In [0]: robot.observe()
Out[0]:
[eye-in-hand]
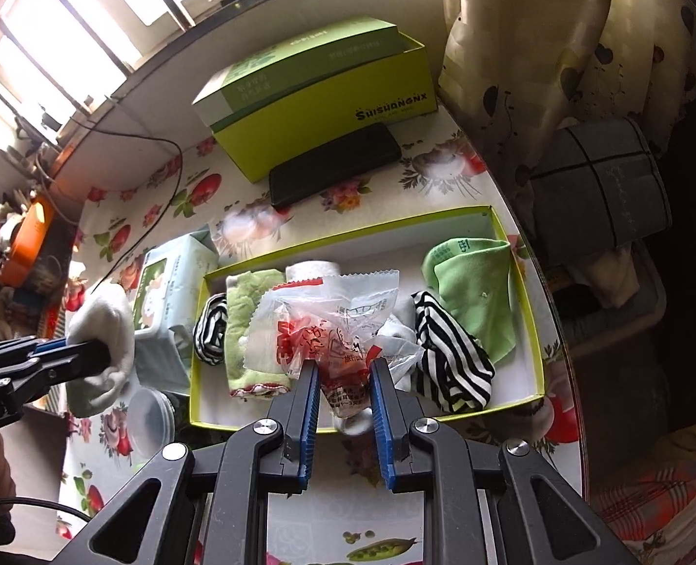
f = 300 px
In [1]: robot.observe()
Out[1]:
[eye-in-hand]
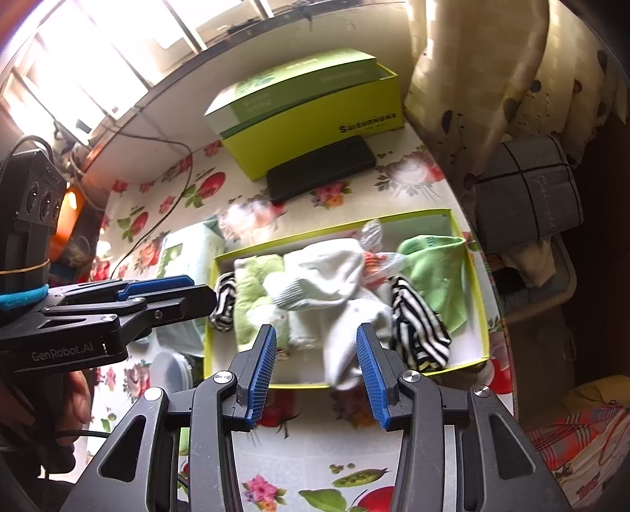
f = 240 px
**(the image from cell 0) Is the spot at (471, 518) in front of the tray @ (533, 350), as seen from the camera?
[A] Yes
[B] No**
[A]

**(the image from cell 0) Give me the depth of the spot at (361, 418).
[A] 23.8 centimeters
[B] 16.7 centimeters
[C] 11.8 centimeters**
[B]

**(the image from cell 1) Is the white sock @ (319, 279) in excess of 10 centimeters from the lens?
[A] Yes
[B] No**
[A]

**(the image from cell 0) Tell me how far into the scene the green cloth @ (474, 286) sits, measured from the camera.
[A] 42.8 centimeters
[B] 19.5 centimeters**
[B]

